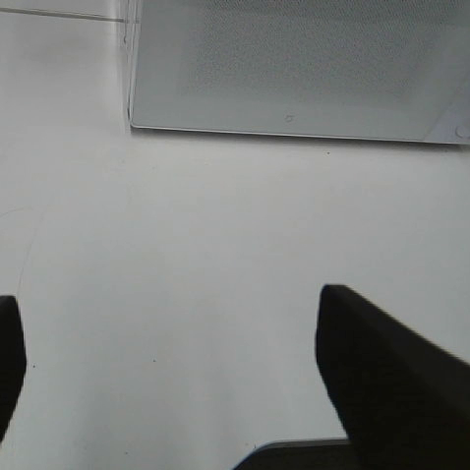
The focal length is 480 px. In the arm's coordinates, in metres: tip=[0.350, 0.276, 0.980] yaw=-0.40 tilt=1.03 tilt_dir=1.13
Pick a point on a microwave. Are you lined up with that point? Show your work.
Microwave: at (291, 64)
Where the gripper would land if lowered straight down: below the picture
Gap right in the picture ≈ 0.132 m
Gap up in the picture ≈ 0.358 m
Picture right, in the arm's axes = (cos(yaw), sin(yaw)) = (cos(-0.40), sin(-0.40)) = (0.921, -0.389)
Picture up, in the arm's axes = (-sin(yaw), cos(yaw)) = (0.389, 0.921)
Move = gap right × picture right + gap up × picture up = 0.132 × (0.921, -0.389) + 0.358 × (0.389, 0.921) = (0.261, 0.278) m
Goal = tip + move = (0.350, 0.276) + (0.261, 0.278) = (0.611, 0.554) m
Distance to move = √(0.261² + 0.278²) = 0.381 m
Lined up (within 0.02 m)? 0.381 ≥ 0.02, so no
